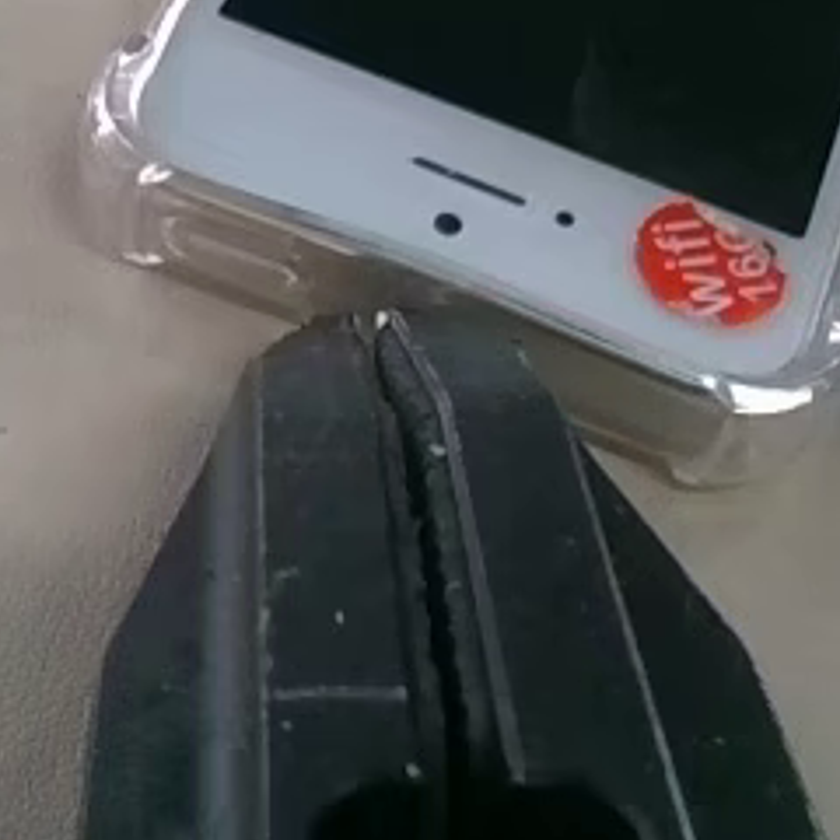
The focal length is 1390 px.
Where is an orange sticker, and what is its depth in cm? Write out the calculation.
Pixel: (719, 260)
Opposite edges: (639, 233), (777, 310)
Size in pixels = √((777 - 639)² + (310 - 233)²) = 158 px
True size ≈ 1.1 cm
Distance from the camera = focal length × true size / size in pixels = 1390 × 1.1 / 158 = 9.7 cm
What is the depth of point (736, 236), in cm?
10.2
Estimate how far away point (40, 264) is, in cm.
10.6
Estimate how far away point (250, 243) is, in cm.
10.3
